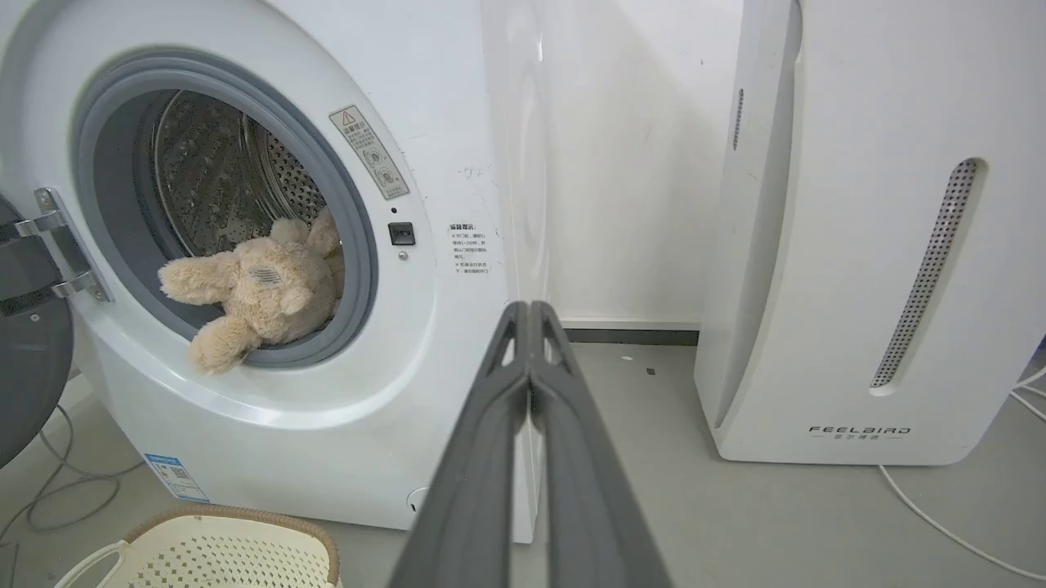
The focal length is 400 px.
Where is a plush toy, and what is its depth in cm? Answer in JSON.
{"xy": [270, 280], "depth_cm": 45.9}
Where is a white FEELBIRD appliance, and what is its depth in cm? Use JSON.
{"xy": [873, 317], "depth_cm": 48.6}
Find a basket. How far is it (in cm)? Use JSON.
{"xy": [205, 545], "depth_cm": 51.0}
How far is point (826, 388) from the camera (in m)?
0.55
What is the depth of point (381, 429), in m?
0.48
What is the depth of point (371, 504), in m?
0.56
